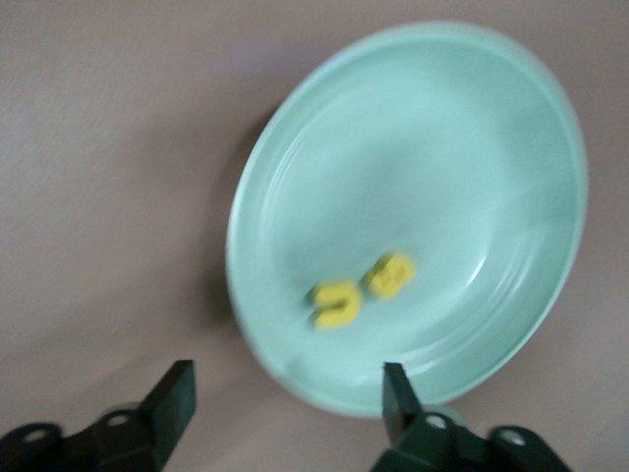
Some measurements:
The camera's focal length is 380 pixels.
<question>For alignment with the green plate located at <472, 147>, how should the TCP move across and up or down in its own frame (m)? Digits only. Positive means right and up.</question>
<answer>0.097, 0.103</answer>
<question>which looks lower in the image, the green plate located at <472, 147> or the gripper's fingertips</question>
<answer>the gripper's fingertips</answer>
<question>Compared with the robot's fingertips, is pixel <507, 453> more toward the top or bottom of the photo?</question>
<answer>bottom</answer>
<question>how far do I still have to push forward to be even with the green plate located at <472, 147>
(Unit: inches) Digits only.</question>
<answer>2.2</answer>
